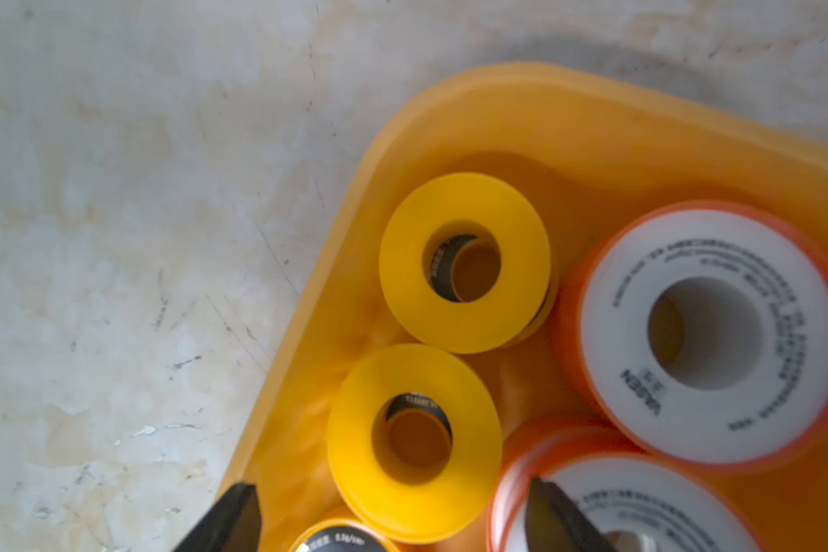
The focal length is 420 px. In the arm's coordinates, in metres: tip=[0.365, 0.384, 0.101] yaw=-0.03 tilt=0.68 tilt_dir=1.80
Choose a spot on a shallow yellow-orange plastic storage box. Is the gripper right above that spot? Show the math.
Shallow yellow-orange plastic storage box: at (603, 149)
Spot straight below the gripper: (406, 458)
Gap right in the image: about 0.067 m
Gap up in the image: about 0.094 m
Image right, in the arm's axes = (cos(yaw), sin(yaw)) = (cos(-0.03), sin(-0.03)) = (1.000, -0.030)
Image up, in the arm's axes = (-sin(yaw), cos(yaw)) = (0.030, 1.000)
Move = gap right * image right + gap up * image up = 0.067 * (1.000, -0.030) + 0.094 * (0.030, 1.000) = (0.070, 0.092) m
Goal = tip + move = (0.365, 0.384) + (0.070, 0.092) = (0.435, 0.476) m
Length of the move = sqrt(0.070^2 + 0.092^2) = 0.116 m
Lined up (within 0.02 m)? 0.116 >= 0.02, so no
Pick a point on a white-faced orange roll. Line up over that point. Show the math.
White-faced orange roll: at (703, 335)
Spot straight below the gripper: (406, 458)
Gap right in the image: about 0.102 m
Gap up in the image: about 0.039 m
Image right, in the arm's axes = (cos(yaw), sin(yaw)) = (cos(-0.03), sin(-0.03)) = (1.000, -0.030)
Image up, in the arm's axes = (-sin(yaw), cos(yaw)) = (0.030, 1.000)
Move = gap right * image right + gap up * image up = 0.102 * (1.000, -0.030) + 0.039 * (0.030, 1.000) = (0.103, 0.036) m
Goal = tip + move = (0.365, 0.384) + (0.103, 0.036) = (0.468, 0.420) m
Length of the move = sqrt(0.103^2 + 0.036^2) = 0.109 m
Lined up before the move (within 0.02 m)? 0.109 >= 0.02, so no
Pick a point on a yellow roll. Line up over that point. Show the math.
Yellow roll: at (413, 406)
Spot straight below the gripper: (406, 458)
Gap right in the image: about 0.003 m
Gap up in the image: about 0.016 m
Image right, in the arm's axes = (cos(yaw), sin(yaw)) = (cos(-0.03), sin(-0.03)) = (1.000, -0.030)
Image up, in the arm's axes = (-sin(yaw), cos(yaw)) = (0.030, 1.000)
Move = gap right * image right + gap up * image up = 0.003 * (1.000, -0.030) + 0.016 * (0.030, 1.000) = (0.003, 0.016) m
Goal = tip + move = (0.365, 0.384) + (0.003, 0.016) = (0.368, 0.400) m
Length of the move = sqrt(0.003^2 + 0.016^2) = 0.016 m
Lined up before the move (within 0.02 m)? 0.016 < 0.02, so yes
